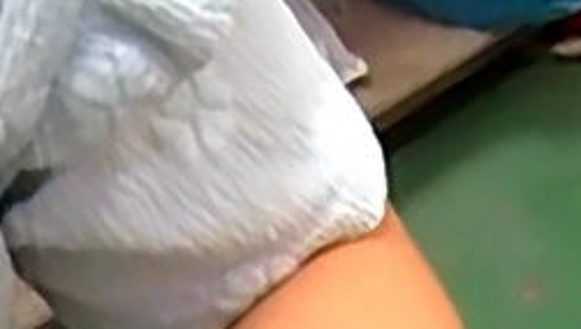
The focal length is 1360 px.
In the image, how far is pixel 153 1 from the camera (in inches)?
10.28

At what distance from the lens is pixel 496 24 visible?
132.0 cm

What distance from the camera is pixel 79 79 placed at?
10.53 inches

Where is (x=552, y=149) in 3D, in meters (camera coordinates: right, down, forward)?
(0.324, -0.018, 1.660)

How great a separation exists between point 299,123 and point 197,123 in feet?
0.12

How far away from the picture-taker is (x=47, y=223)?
0.973 feet

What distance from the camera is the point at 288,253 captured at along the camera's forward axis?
12.93 inches

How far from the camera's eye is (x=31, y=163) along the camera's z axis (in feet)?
0.92

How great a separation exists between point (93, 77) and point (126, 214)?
1.62 inches

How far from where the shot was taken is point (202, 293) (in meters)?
0.33

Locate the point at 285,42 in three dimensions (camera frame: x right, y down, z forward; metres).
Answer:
(-0.001, -0.031, 0.348)

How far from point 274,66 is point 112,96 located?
0.08 metres

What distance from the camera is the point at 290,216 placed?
32.1 centimetres

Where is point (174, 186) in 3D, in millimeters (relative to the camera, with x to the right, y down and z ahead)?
(-25, 5, 304)

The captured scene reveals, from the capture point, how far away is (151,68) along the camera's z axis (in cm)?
27.0
